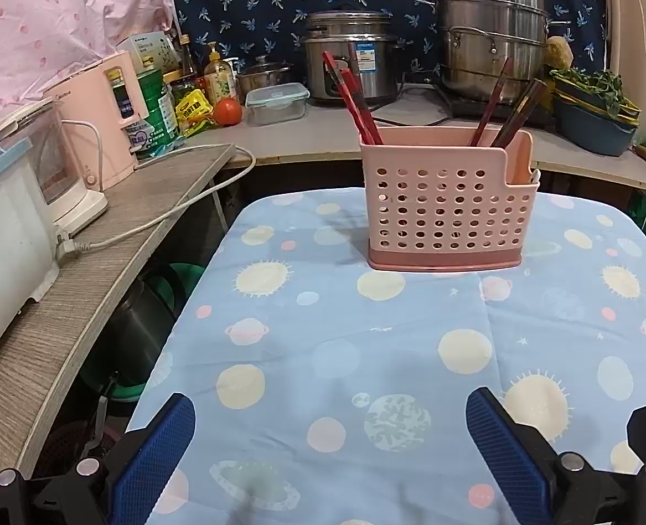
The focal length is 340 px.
The distance between the lens and the blue planet-print tablecloth located at (382,355) is 286 millimetres.
The pink perforated plastic utensil holder located at (449,206) appears at a camera distance of 314 millimetres.
Looking through the camera, point (350,389) is about 265 millimetres away.
From the look of it, point (528,295) is 313 millimetres from the camera.
Point (86,380) is at a depth of 472 millimetres.
